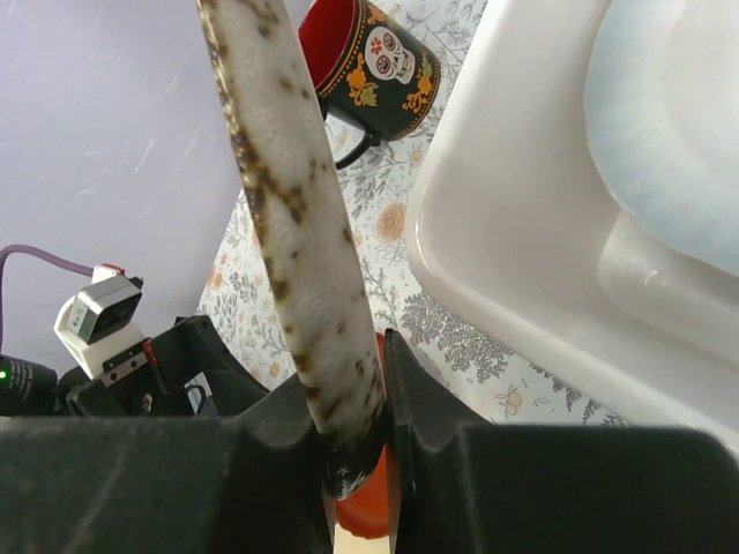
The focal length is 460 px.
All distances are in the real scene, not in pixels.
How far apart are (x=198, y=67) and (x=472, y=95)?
2.025ft

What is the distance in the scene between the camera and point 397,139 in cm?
47.3

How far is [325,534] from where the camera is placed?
7.7cm

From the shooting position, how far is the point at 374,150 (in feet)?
1.645

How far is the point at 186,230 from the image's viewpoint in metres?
0.764

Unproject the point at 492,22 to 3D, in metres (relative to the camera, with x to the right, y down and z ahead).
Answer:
(0.051, -0.107, 0.186)

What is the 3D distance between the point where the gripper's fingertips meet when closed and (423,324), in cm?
26.2

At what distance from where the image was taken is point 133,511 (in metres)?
0.031

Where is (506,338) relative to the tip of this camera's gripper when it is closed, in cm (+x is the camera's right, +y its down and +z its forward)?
(4.8, 0.0, 0.6)

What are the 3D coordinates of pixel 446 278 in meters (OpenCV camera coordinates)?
(0.030, -0.001, 0.180)

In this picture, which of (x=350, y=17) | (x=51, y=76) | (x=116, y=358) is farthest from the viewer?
(x=51, y=76)

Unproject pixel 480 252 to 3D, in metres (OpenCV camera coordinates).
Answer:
(0.051, -0.014, 0.208)

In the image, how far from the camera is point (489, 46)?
0.186 metres

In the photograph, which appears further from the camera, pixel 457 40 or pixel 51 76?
pixel 51 76

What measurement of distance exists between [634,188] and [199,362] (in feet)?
1.182

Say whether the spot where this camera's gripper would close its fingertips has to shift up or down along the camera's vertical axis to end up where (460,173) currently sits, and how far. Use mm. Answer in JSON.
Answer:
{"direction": "up", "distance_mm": 66}

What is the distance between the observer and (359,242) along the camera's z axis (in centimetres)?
49.2

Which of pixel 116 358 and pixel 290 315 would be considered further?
pixel 116 358

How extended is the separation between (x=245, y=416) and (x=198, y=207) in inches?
29.27

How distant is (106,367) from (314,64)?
32.6 cm

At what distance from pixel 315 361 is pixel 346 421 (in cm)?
1.4

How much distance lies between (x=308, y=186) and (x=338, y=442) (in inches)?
1.77

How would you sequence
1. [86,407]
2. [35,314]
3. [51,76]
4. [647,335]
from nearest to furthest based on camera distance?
[647,335] → [86,407] → [51,76] → [35,314]

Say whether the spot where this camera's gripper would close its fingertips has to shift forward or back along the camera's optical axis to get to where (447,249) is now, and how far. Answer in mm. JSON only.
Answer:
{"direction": "forward", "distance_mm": 45}

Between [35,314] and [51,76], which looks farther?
[35,314]

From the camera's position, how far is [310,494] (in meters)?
0.060

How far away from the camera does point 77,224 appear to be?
67.5cm
